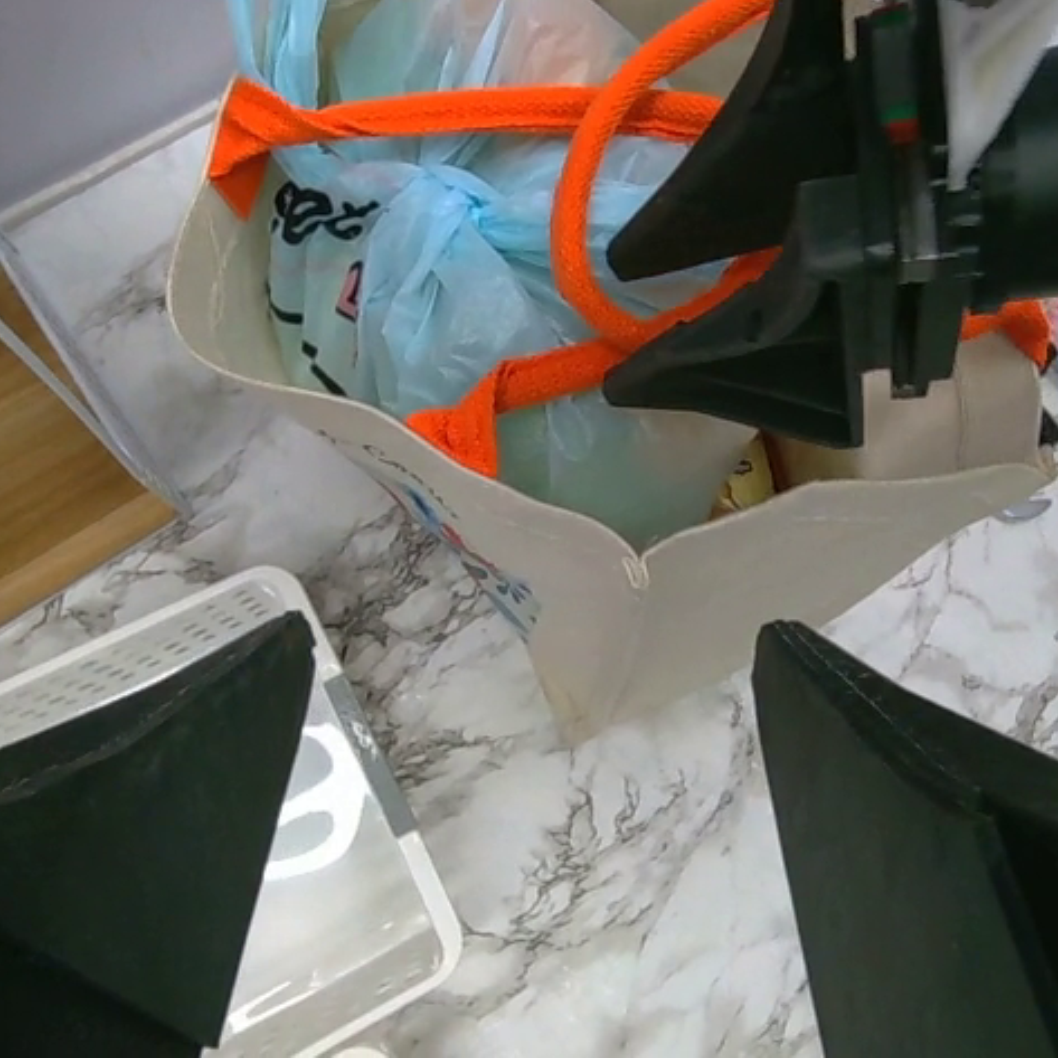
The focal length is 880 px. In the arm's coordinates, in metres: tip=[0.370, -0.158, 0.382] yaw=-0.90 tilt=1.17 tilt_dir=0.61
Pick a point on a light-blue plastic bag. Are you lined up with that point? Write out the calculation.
Light-blue plastic bag: pixel (412, 280)
Going straight down, the gripper lands at: (476, 748)
Offset right in the picture ≈ -0.033 m
Offset up in the picture ≈ 0.142 m
Picture right, in the arm's axes = (cos(yaw), sin(yaw)) = (cos(-0.90), sin(-0.90)) = (0.622, -0.783)
Picture up, in the arm's axes = (-sin(yaw), cos(yaw)) = (0.783, 0.622)
Move = offset right × picture right + offset up × picture up = -0.033 × (0.622, -0.783) + 0.142 × (0.783, 0.622) = (0.091, 0.114) m
Goal = tip + move = (0.370, -0.158) + (0.091, 0.114) = (0.461, -0.044) m
Distance to move = √(0.091² + 0.114²) = 0.146 m
Lined up (within 0.02 m)? 0.146 ≥ 0.02, so no
